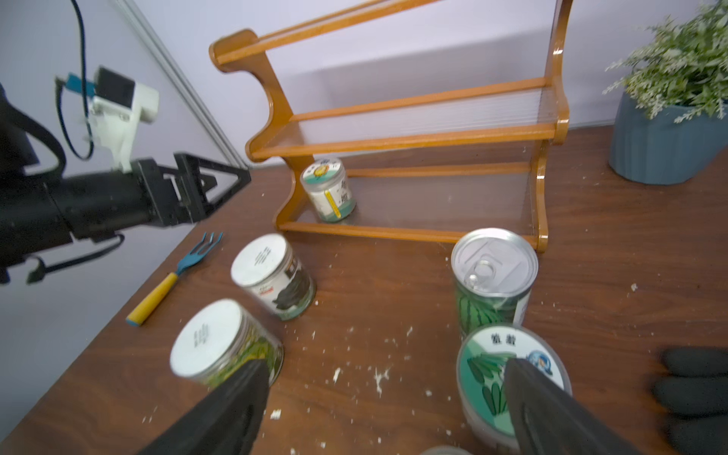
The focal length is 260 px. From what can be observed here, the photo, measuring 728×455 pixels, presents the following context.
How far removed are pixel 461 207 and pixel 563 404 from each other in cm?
43.0

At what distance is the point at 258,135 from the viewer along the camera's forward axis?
48.3cm

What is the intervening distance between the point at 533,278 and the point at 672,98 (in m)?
0.312

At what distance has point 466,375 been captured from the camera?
8.54 inches

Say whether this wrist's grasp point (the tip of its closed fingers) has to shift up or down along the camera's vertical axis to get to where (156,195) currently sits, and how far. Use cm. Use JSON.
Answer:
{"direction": "up", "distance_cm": 8.3}

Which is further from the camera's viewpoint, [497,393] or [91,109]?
[91,109]

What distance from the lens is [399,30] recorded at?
51.1 centimetres

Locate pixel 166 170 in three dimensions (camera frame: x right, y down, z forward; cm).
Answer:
(-21.8, -5.7, 26.5)

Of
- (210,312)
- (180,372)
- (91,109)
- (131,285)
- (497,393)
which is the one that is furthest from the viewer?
(131,285)

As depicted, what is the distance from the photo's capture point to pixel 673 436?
0.213 m

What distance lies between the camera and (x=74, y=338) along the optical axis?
0.516 m

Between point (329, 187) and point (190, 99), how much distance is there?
22.76 inches

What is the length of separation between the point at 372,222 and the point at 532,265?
1.040 feet

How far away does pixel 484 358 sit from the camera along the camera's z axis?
22.0 cm

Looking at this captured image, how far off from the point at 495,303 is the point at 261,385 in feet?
0.653

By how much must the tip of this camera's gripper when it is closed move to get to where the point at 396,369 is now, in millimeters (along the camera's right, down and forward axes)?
(26, 114, 225)

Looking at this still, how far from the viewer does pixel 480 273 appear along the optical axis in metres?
0.244

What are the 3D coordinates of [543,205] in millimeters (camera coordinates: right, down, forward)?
(252, -32, 381)

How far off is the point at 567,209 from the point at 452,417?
13.63 inches

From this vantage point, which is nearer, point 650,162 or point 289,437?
point 289,437

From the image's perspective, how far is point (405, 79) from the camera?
0.566 meters

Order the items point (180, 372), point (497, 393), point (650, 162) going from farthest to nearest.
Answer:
point (650, 162), point (180, 372), point (497, 393)

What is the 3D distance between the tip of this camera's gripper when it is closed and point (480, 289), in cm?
16.7

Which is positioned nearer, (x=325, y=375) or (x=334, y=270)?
(x=325, y=375)

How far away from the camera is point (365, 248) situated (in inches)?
18.58

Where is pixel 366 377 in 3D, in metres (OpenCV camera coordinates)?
(-0.011, 0.175, 0.323)

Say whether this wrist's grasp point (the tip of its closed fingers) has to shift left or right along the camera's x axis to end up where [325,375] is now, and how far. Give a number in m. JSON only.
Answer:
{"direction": "left", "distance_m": 0.067}
